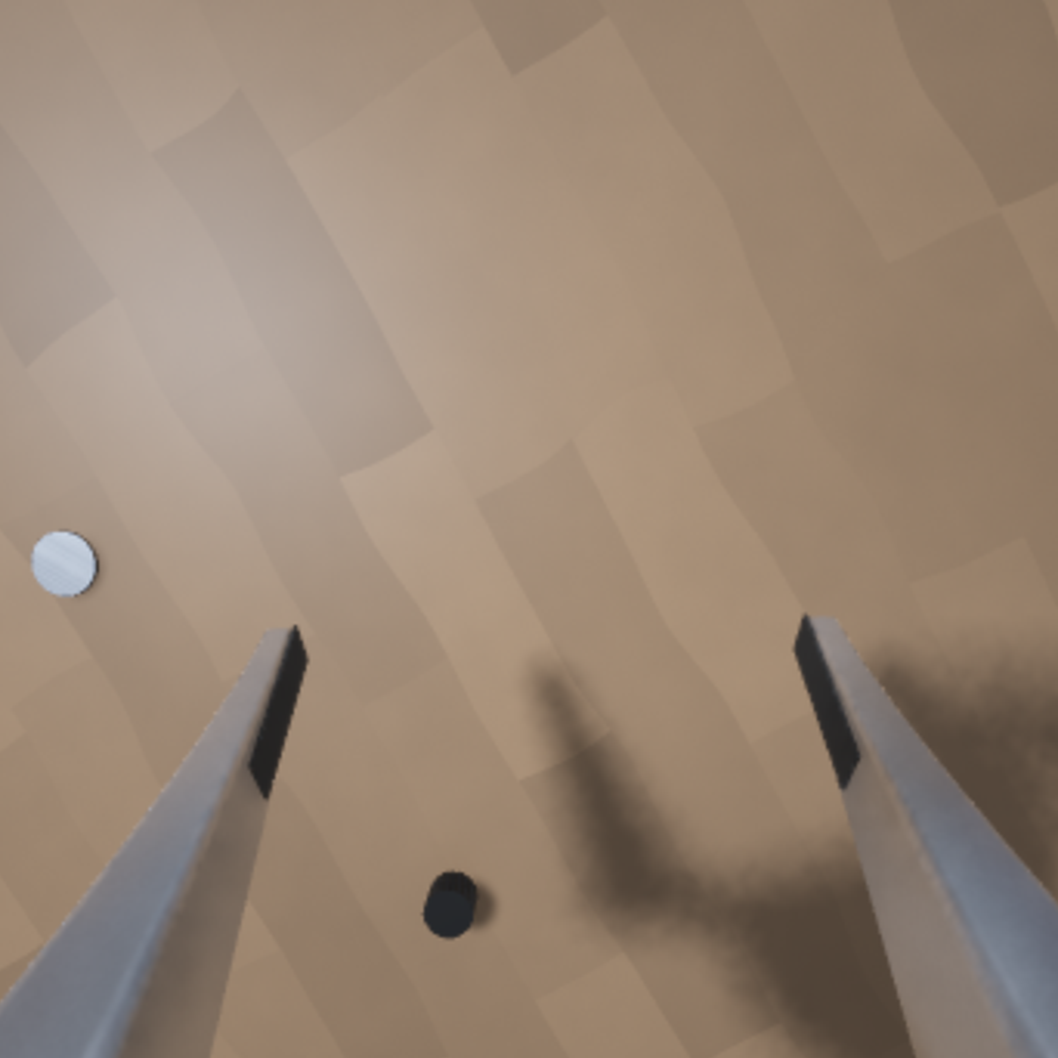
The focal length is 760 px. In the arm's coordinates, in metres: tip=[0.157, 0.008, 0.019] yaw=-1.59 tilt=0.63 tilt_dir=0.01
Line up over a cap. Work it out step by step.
Cap: pixel (450, 904)
Spot straight below the gripper: (553, 583)
Gap right in the image ~ -0.033 m
Gap up in the image ~ -0.097 m
Image right, in the arm's axes = (cos(yaw), sin(yaw)) = (cos(-1.59), sin(-1.59)) = (-0.019, -1.000)
Image up, in the arm's axes = (-sin(yaw), cos(yaw)) = (1.000, -0.019)
Move = gap right * image right + gap up * image up = -0.033 * (-0.019, -1.000) + (-0.097) * (1.000, -0.019) = (-0.096, 0.035) m
Target = tip + move = (0.157, 0.008) + (-0.096, 0.035) = (0.061, 0.043) m
Distance to move = sqrt((-0.096)**2 + 0.035**2) = 0.102 m
Lined up before moving (within 0.02 m)? 0.102 >= 0.02, so no
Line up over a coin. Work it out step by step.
Coin: pixel (66, 564)
Spot straight below the gripper: (553, 583)
Gap right in the image ~ -0.150 m
Gap up in the image ~ 0.009 m
Image right, in the arm's axes = (cos(yaw), sin(yaw)) = (cos(-1.59), sin(-1.59)) = (-0.019, -1.000)
Image up, in the arm's axes = (-sin(yaw), cos(yaw)) = (1.000, -0.019)
Move = gap right * image right + gap up * image up = -0.150 * (-0.019, -1.000) + 0.009 * (1.000, -0.019) = (0.012, 0.150) m
Target = tip + move = (0.157, 0.008) + (0.012, 0.150) = (0.169, 0.158) m
Distance to move = sqrt(0.012**2 + 0.150**2) = 0.150 m
Lined up before moving (within 0.02 m)? 0.150 >= 0.02, so no
